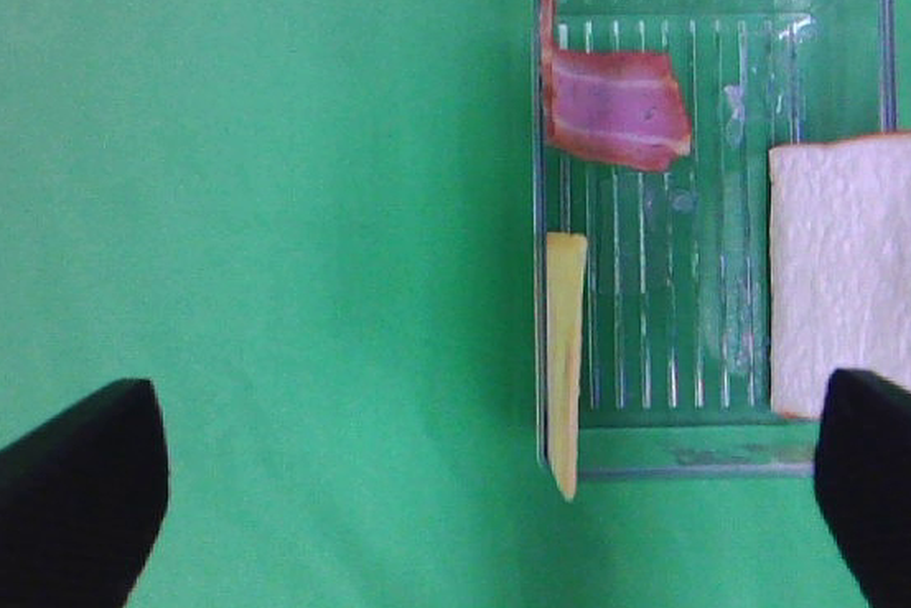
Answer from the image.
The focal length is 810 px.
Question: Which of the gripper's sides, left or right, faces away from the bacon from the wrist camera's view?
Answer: left

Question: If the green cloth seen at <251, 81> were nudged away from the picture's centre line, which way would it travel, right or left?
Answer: left

